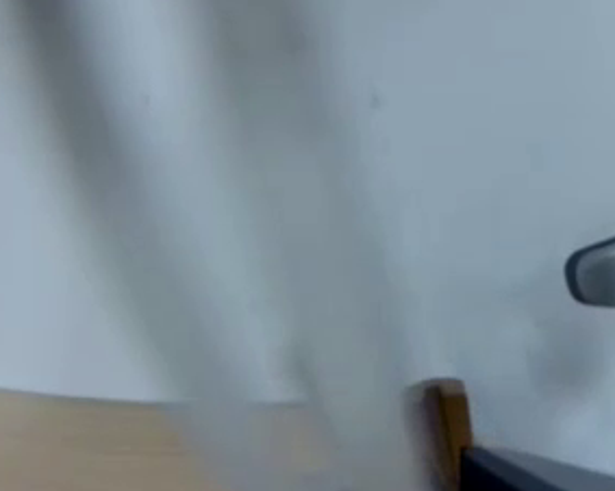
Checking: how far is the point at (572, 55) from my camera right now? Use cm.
21.2

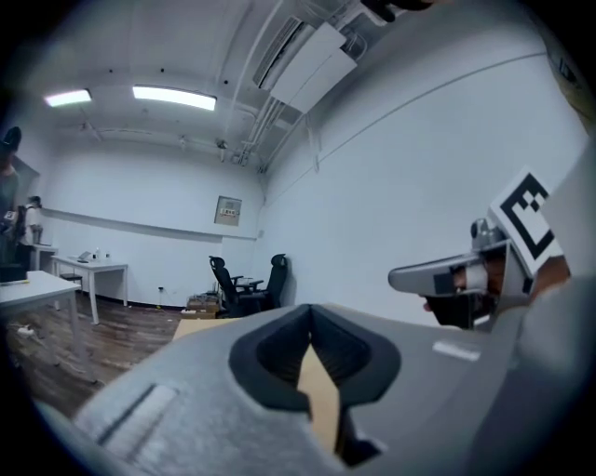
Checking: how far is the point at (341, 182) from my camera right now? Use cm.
114.3

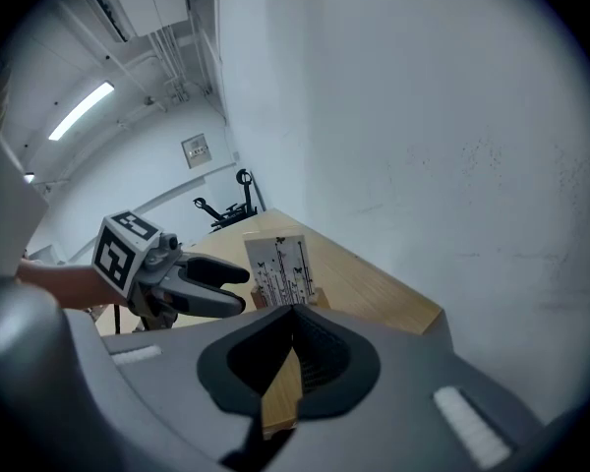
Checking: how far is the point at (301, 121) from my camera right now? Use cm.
28.0

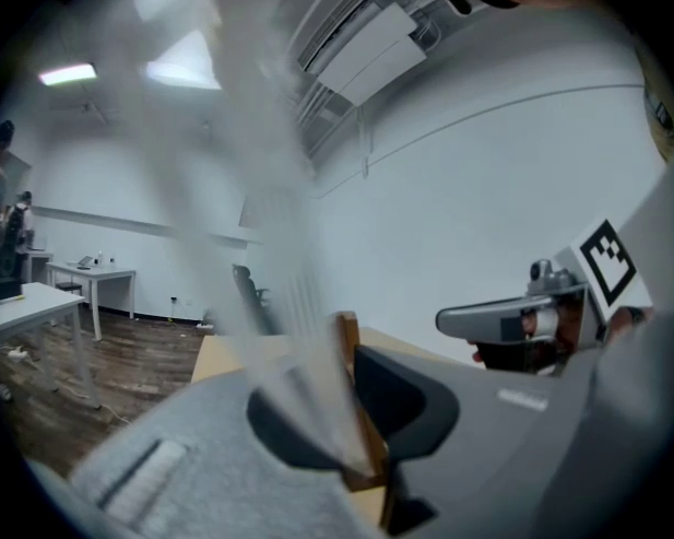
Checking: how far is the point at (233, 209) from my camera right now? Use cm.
230.2

